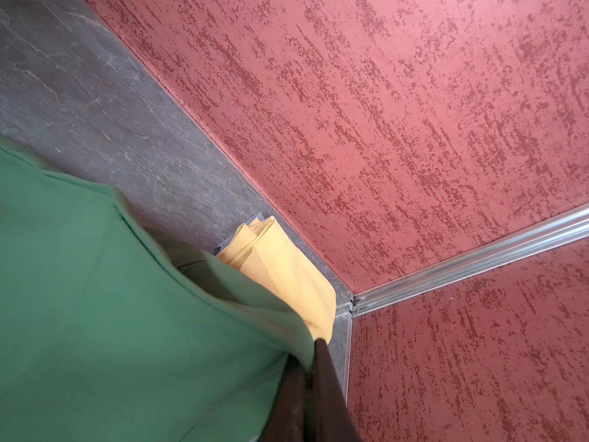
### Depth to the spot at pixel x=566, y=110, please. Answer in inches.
13.1 in

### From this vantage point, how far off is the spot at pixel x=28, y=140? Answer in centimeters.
27.2 cm

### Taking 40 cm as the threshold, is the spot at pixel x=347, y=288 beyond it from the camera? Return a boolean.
True

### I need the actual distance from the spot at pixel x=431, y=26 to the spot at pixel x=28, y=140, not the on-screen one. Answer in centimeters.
49.8 cm

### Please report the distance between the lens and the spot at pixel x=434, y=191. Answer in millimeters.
446 mm

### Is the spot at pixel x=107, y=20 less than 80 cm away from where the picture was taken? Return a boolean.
True

